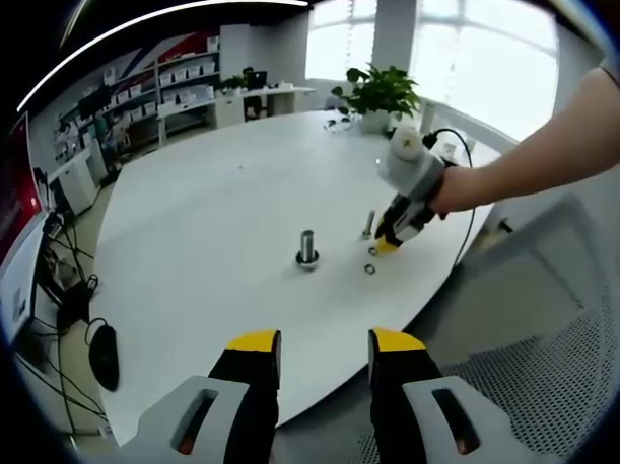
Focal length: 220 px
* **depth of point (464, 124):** 1660 mm.
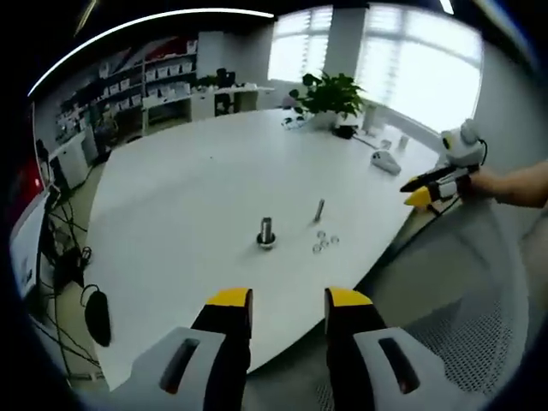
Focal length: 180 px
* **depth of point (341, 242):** 371 mm.
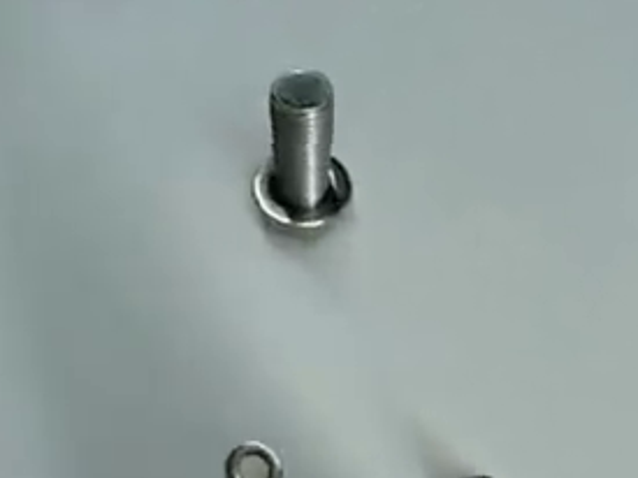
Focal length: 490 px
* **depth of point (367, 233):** 194 mm.
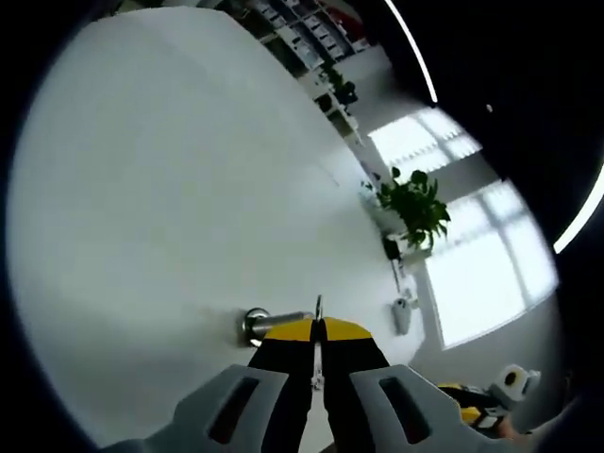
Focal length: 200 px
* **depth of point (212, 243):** 163 mm.
